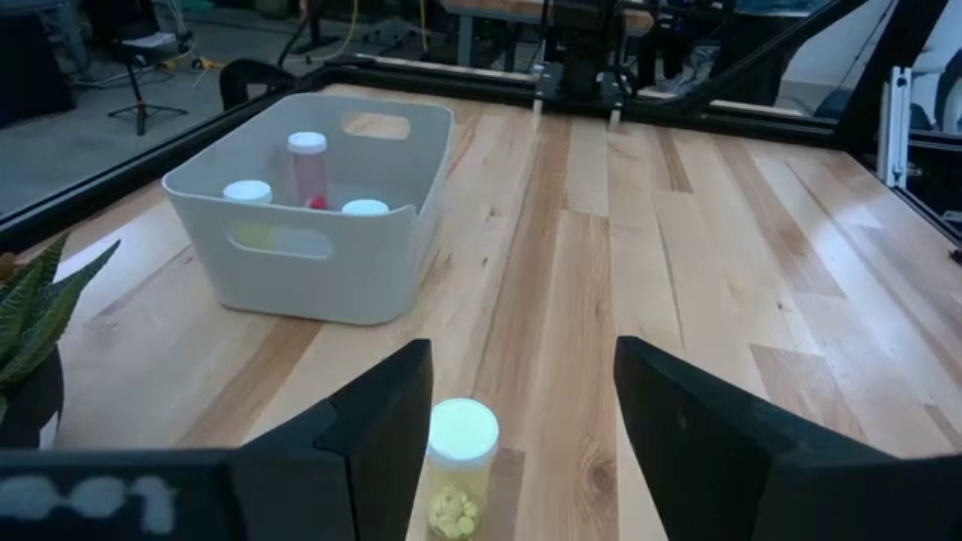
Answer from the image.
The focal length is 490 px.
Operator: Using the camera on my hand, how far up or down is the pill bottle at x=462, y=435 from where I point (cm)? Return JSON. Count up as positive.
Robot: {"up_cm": -6.1}
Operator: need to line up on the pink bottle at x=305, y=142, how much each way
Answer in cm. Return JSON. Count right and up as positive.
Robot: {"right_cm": -14.7, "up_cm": 2.6}
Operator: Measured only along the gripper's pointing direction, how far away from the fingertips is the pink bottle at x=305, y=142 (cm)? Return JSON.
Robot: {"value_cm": 28.3}
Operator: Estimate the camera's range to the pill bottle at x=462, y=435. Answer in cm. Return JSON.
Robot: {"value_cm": 17.9}
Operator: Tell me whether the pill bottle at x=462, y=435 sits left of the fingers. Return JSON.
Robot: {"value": true}
